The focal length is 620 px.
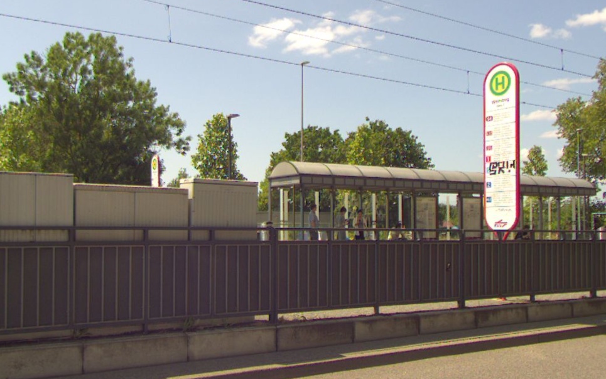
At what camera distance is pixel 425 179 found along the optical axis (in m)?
23.8

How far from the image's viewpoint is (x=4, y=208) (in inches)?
191

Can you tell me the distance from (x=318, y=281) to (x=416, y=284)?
1.51 m

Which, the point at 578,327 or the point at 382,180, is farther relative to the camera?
the point at 382,180

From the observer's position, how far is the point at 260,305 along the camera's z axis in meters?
6.29

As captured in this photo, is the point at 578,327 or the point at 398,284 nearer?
the point at 398,284

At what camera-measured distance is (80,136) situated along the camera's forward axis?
47495 millimetres

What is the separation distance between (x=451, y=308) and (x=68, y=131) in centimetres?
4377

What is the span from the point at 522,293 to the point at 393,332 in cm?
295

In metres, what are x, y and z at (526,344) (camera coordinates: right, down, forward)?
(2.55, 1.73, 7.51)

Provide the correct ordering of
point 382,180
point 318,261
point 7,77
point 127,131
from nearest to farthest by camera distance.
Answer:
point 318,261
point 382,180
point 7,77
point 127,131

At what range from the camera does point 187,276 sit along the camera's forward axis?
229 inches

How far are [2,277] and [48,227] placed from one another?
1.81ft

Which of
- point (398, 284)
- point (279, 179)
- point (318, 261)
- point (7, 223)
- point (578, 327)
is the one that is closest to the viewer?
point (7, 223)

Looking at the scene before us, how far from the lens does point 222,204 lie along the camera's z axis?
613cm

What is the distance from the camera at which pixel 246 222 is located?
6277mm

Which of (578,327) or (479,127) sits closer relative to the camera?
(578,327)

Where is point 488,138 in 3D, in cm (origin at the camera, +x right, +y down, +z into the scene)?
(255, -68, 914)

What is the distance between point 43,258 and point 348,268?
3.38 m

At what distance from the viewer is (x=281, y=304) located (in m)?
6.42

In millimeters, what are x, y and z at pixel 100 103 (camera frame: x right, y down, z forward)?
(-16186, -6666, 48092)

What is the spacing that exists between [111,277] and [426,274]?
13.1 feet

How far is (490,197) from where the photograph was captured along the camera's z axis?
9.11 metres
